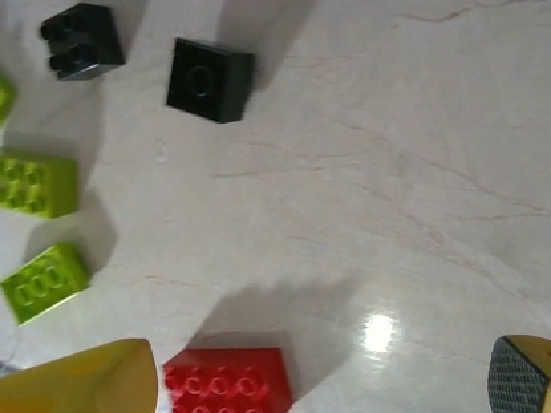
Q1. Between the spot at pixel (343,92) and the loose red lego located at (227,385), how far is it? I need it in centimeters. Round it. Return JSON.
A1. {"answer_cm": 15}

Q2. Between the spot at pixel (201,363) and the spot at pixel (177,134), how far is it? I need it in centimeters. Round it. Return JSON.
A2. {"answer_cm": 12}

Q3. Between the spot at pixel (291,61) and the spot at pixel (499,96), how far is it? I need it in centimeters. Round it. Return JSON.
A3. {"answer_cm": 9}

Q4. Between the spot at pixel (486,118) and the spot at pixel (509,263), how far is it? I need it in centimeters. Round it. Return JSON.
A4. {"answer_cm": 6}

